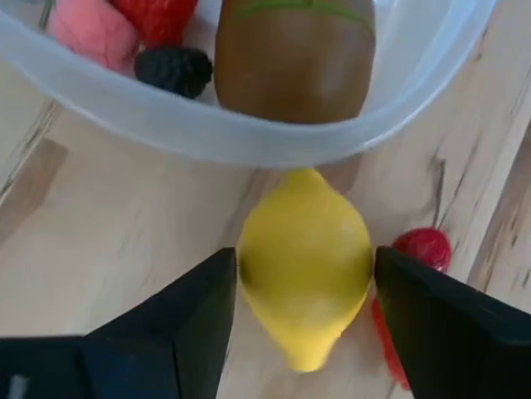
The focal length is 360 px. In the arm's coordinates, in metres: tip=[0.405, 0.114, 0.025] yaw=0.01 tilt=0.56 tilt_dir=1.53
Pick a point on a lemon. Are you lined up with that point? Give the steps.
Lemon: pixel (305, 266)
Spot straight below the gripper: (311, 263)
Offset right in the picture ≈ -0.003 m
Offset up in the picture ≈ -0.001 m
Picture right, in the arm's axes = (cos(yaw), sin(yaw)) = (cos(0.01), sin(0.01)) = (1.000, 0.010)
Picture up, in the arm's axes = (-sin(yaw), cos(yaw)) = (-0.010, 1.000)
Move = offset right × picture right + offset up × picture up = -0.003 × (1.000, 0.010) + (-0.001) × (-0.010, 1.000) = (-0.003, -0.001) m
Goal = tip + move = (0.405, 0.114) + (-0.003, -0.001) = (0.402, 0.113) m
Length of the move = √((-0.003)² + (-0.001)²) = 0.003 m
Lined up (within 0.02 m)? 0.003 < 0.02, so yes
